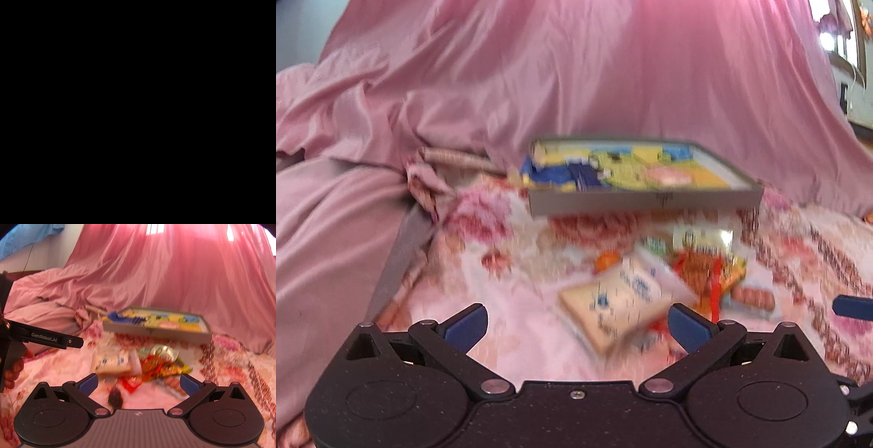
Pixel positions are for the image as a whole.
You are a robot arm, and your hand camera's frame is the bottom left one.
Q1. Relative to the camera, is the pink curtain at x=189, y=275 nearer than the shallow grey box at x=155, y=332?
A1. Nope.

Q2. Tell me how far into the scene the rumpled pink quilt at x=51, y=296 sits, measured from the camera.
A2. Close to 51.5 cm.

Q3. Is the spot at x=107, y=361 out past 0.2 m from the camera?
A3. Yep.

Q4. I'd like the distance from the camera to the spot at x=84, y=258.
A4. 76.9 cm.

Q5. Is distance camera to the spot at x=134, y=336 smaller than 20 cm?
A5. Nope.

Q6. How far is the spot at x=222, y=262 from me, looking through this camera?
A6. Roughly 48.4 cm.

